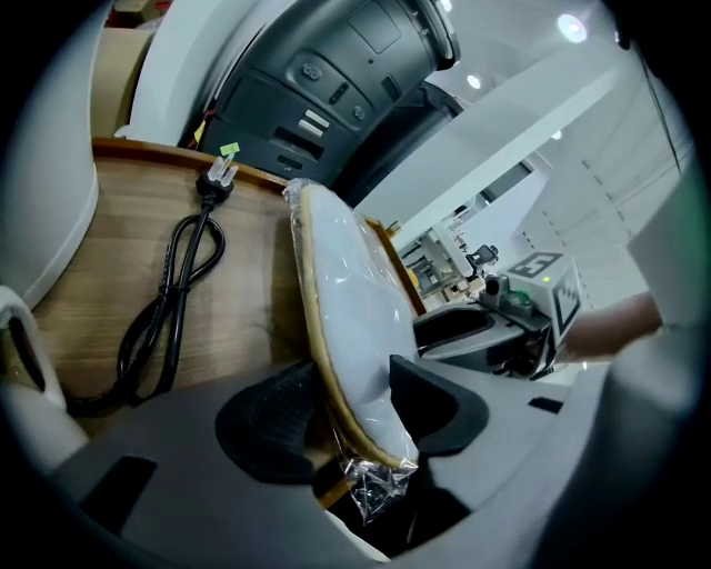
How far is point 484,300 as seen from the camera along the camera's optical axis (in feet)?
0.55

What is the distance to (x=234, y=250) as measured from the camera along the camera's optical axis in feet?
0.38

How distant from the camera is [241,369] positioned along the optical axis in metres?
0.09

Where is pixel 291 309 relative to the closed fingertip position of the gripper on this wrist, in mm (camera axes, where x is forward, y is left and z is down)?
(21, 58, -29)

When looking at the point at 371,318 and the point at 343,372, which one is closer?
the point at 343,372

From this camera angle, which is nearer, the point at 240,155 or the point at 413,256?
the point at 240,155

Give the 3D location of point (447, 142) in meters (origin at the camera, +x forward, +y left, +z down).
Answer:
(0.492, -0.365, -0.535)

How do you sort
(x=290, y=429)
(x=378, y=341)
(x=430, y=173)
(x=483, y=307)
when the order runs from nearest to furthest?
(x=290, y=429), (x=378, y=341), (x=483, y=307), (x=430, y=173)

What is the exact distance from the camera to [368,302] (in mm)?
120

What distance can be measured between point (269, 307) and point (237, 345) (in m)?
0.04

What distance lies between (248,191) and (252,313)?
0.13 meters

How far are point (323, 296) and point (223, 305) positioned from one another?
69 millimetres

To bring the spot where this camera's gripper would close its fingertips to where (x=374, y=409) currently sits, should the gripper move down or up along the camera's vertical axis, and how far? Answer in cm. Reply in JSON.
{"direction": "down", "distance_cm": 2.6}

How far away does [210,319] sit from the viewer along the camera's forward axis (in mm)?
85

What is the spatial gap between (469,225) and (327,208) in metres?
5.83

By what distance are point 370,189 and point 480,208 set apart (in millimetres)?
5607

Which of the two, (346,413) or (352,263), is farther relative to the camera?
(352,263)

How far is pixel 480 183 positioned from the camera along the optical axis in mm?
529

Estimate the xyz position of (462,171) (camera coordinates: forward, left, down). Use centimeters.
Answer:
(47.3, -39.0, -38.7)

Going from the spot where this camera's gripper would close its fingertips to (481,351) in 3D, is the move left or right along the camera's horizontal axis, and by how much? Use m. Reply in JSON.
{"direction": "right", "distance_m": 0.094}

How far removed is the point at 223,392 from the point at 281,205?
18.5cm

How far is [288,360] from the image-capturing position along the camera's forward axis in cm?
10.9

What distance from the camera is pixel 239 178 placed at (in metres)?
0.14

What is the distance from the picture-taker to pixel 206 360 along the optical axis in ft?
0.24

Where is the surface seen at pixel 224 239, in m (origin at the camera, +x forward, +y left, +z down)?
(0.110, 0.100, -0.032)

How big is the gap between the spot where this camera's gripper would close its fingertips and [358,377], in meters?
0.02

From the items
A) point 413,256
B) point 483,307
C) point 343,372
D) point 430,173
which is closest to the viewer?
point 343,372
